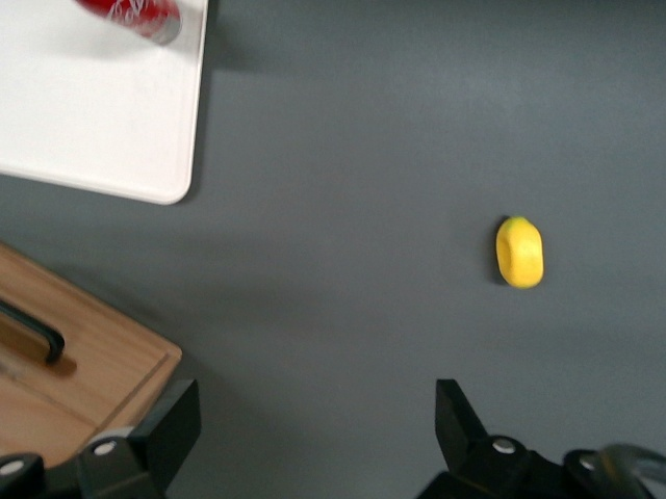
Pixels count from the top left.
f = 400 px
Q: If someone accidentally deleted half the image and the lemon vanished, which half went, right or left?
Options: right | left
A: right
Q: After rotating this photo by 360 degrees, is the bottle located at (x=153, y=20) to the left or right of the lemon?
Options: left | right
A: left
